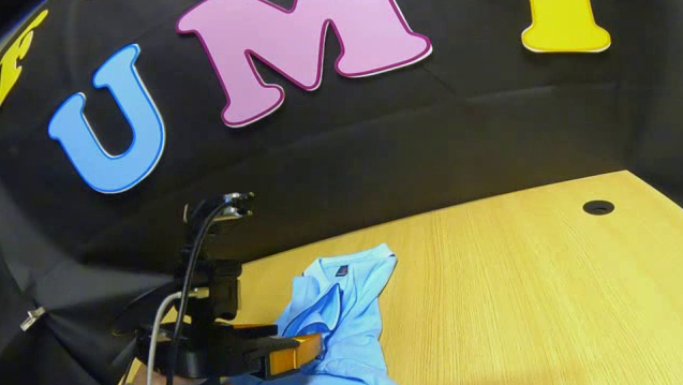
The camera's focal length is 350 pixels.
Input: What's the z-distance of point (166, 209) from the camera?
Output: 27.5 in
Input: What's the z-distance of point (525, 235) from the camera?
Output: 18.1 in
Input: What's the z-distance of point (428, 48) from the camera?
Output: 19.9 in
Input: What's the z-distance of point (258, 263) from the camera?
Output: 30.5 in
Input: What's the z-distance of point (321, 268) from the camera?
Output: 24.5 in
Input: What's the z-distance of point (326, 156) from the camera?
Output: 24.5 in
